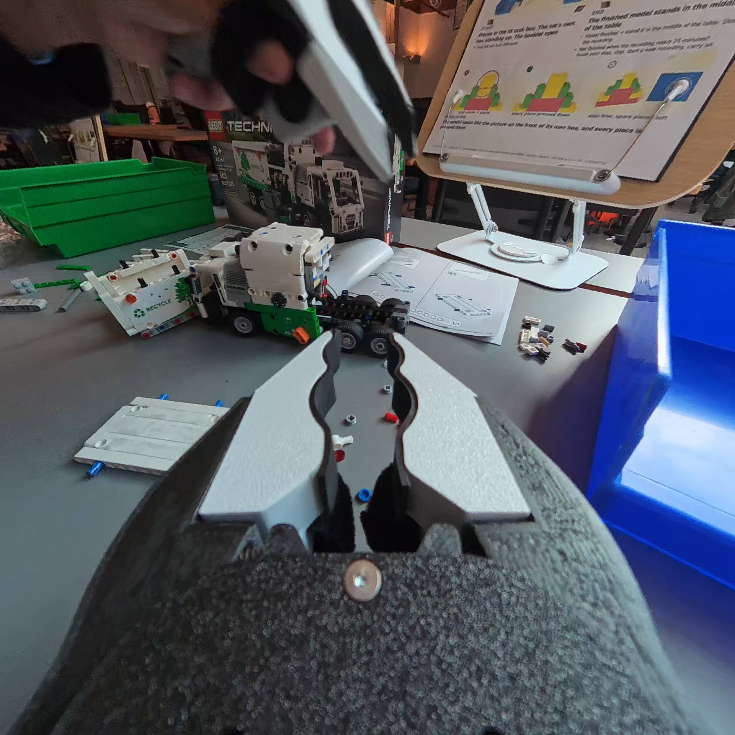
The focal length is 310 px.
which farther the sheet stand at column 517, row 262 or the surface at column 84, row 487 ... The sheet stand at column 517, row 262
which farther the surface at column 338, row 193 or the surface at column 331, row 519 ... The surface at column 338, row 193
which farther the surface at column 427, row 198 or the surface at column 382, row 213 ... The surface at column 427, row 198
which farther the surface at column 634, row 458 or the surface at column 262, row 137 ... The surface at column 262, row 137
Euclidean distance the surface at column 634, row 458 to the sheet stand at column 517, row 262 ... 34.6 centimetres
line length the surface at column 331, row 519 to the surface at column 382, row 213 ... 44.3 centimetres
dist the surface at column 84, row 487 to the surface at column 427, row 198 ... 240.6 centimetres
